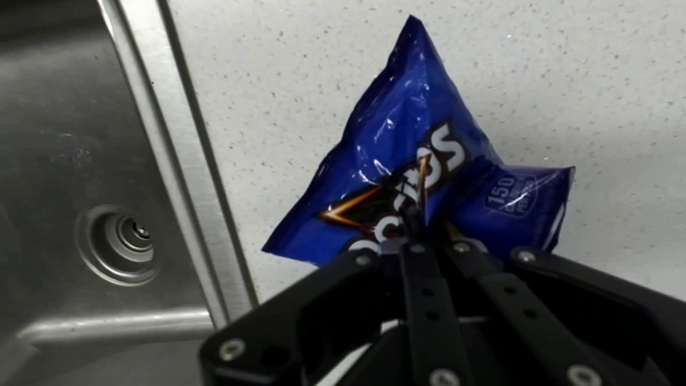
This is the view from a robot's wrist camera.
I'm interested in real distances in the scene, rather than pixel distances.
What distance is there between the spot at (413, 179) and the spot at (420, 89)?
The spot at (413, 179) and the spot at (420, 89) are 0.033 m apart.
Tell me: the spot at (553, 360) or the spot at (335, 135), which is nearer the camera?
Of the spot at (553, 360) and the spot at (335, 135), the shallower in depth is the spot at (553, 360).
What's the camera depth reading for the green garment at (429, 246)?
This photo doesn't show any green garment.
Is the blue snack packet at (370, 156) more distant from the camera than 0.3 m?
nope
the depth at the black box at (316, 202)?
This image doesn't seem to have a black box in it.
